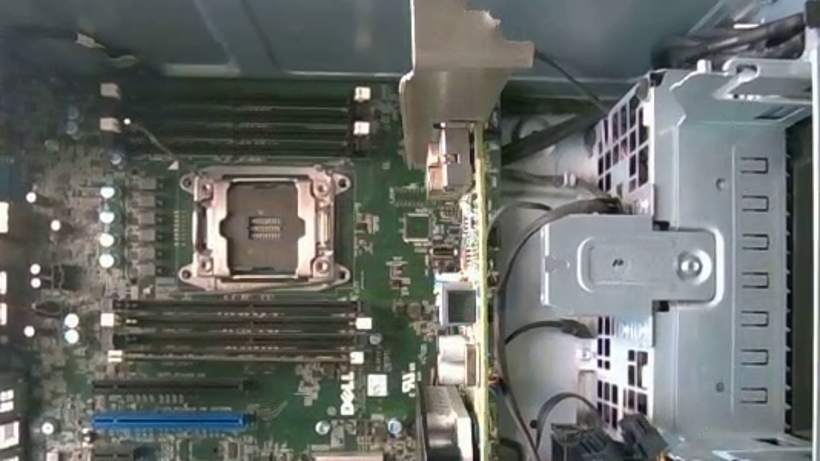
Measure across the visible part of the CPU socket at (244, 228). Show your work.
Physical span: about 8.5 cm
Edge pixels: (192, 228), (335, 228)
Span in the image = 335 - 192 = 143 px
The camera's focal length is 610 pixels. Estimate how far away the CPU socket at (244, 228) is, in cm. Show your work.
Distance from the camera = focal length * physical span / span in the image = 610 * 8.5 / 143 = 36.3 cm
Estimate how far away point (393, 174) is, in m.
0.370
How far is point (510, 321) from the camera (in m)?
0.379
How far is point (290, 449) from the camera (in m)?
0.367
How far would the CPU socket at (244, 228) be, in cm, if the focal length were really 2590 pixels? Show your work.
Distance from the camera = focal length * physical span / span in the image = 2590 * 8.5 / 143 = 154.0 cm
